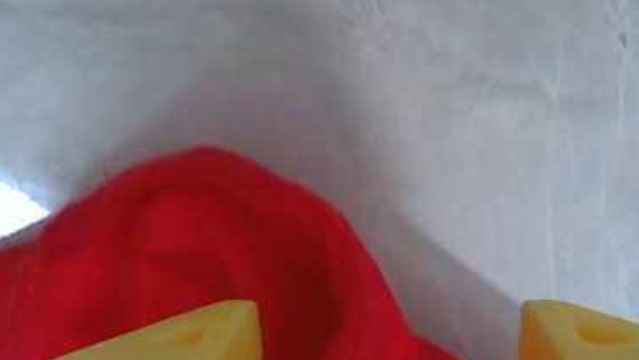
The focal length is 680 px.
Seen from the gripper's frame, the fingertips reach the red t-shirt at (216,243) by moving 2.8cm left, 0.0cm up and 2.0cm forward.
